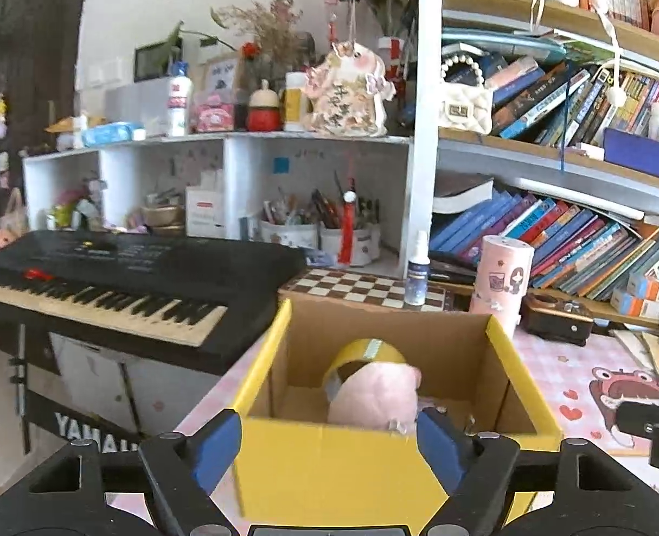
* **the point at <102, 168> vs the yellow-rimmed cardboard box located at <384, 464> nearer:** the yellow-rimmed cardboard box located at <384, 464>
* **the spray bottle located at <417, 270> or the pink plush toy located at <371, 397> nearer camera:** the pink plush toy
* **range the spray bottle located at <417, 270> to the black keyboard located at <113, 281>:** 22.6 in
* **estimated depth of the black keyboard located at <113, 281>:** 28.5 in
* **depth of the chessboard located at <361, 289>:** 26.8 in
* **which farther the point at <559, 498> or the point at <531, 397>:** the point at <531, 397>
* **range to the point at <5, 227>:** 53.8 in
